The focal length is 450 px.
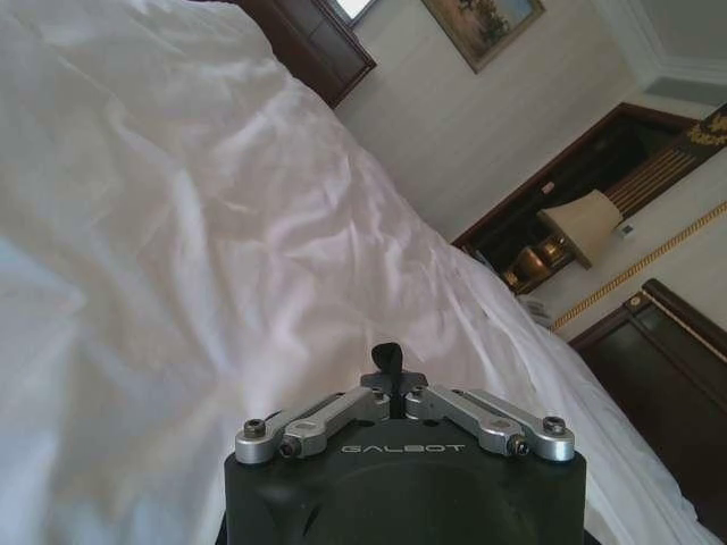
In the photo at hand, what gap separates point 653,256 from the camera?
2.315 meters

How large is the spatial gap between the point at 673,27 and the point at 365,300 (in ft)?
11.633

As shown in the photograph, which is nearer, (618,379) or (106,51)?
(106,51)

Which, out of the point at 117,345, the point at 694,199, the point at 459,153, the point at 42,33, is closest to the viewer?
the point at 117,345

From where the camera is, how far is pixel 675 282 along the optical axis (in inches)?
83.94

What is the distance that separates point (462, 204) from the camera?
12.072ft

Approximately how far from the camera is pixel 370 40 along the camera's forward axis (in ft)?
10.020

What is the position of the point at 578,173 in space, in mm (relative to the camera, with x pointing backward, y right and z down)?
(-3468, 1662, -820)

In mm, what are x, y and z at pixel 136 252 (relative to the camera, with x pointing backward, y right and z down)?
(-272, -140, -16)

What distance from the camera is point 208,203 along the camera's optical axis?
1.238 feet

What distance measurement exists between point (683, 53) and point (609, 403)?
2.713 meters

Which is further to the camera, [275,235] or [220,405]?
[275,235]

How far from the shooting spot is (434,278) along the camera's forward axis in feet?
3.314

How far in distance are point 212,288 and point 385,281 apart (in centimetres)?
37.8

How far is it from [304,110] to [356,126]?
2.391 m

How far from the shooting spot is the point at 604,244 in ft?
8.511

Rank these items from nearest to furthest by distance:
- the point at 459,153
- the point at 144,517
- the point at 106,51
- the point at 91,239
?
the point at 144,517, the point at 91,239, the point at 106,51, the point at 459,153

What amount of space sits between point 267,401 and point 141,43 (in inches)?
16.89

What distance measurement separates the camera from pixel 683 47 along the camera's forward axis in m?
2.976

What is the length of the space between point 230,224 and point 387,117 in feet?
10.305

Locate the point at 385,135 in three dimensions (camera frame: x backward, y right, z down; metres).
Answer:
(-3.374, 0.153, -1.077)

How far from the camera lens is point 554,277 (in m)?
2.722

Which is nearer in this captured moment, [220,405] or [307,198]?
[220,405]
